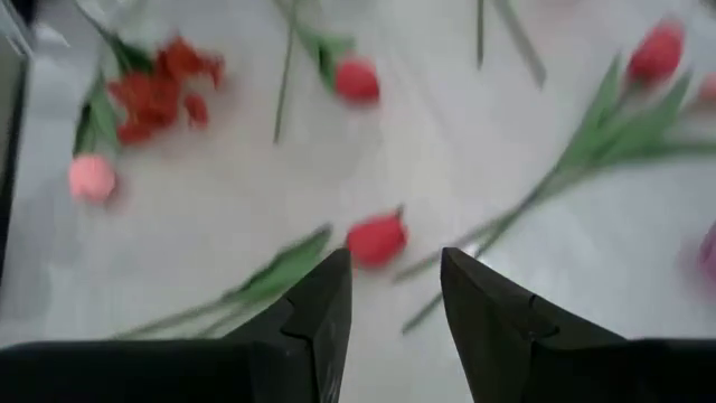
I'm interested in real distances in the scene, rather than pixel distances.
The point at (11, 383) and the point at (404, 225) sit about 26.8 cm from each other.
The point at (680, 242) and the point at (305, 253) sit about 27.7 cm from each other.
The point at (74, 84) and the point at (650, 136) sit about 59.6 cm from each other.
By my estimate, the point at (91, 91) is 41.2 cm from the camera.
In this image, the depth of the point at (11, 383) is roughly 3.6 cm.
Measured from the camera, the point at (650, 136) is 27.4 cm away.
